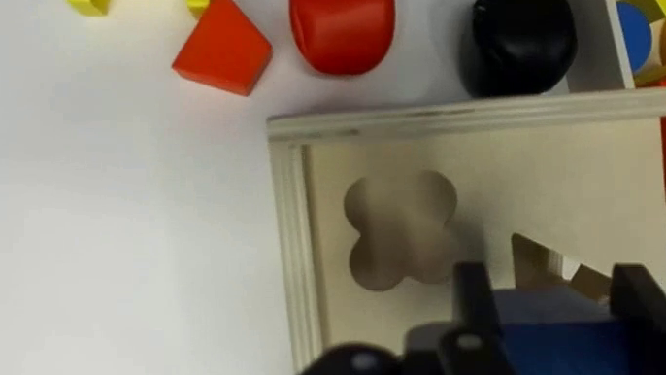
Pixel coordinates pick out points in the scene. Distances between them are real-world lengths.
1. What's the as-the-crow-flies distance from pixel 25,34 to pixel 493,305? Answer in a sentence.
The Euclidean distance from pixel 25,34 to pixel 493,305 measures 29.1 cm.
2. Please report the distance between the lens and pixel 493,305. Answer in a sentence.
From the viewpoint of this photo, pixel 493,305 is 14.1 cm away.
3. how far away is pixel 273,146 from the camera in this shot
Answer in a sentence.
Pixel 273,146 sits 22.8 cm from the camera.
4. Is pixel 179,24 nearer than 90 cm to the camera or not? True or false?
true
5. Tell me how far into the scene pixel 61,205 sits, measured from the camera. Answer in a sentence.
The camera sees pixel 61,205 at a depth of 35.5 cm.
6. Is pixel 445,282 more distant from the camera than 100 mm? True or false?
true
